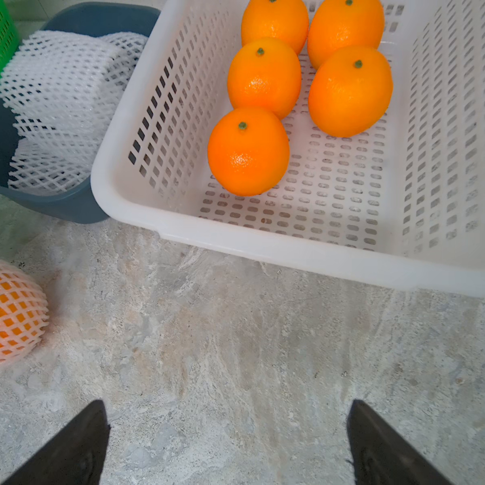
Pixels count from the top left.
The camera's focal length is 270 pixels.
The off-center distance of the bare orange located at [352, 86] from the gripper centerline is 114 mm right.
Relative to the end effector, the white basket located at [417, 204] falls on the right.
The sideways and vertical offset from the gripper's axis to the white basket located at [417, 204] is 161 mm right and 22 mm up.
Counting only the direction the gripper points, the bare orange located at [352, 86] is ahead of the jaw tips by 220 mm.
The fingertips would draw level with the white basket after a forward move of 161 mm.
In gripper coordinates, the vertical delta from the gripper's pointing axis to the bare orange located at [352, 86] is 106 mm up.
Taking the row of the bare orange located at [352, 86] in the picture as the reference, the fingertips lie below it.
